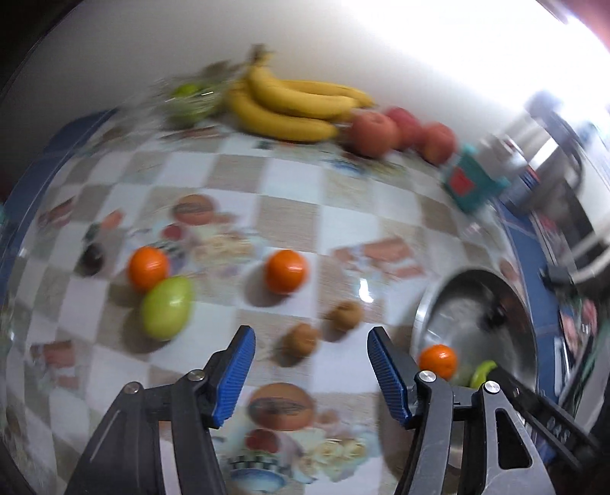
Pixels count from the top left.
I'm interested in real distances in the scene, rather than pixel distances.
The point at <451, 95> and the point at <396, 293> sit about 41.4cm from each other.
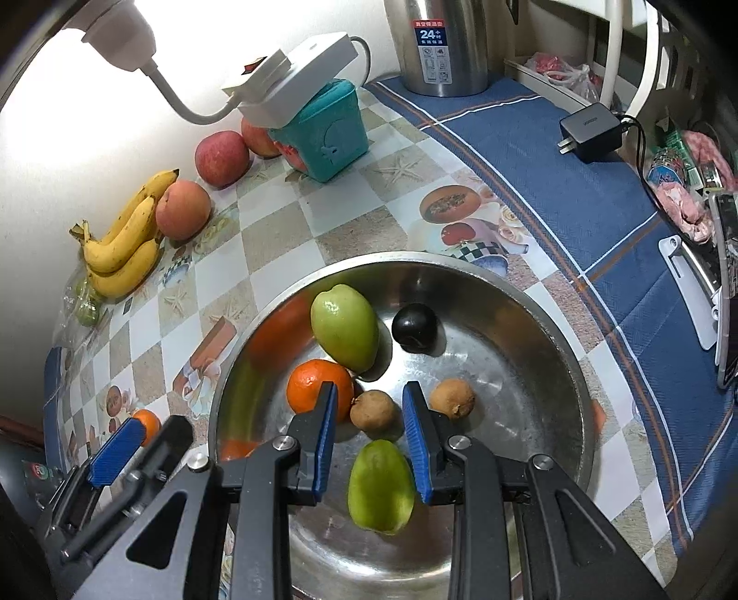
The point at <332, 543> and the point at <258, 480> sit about 13.8cm from each other.
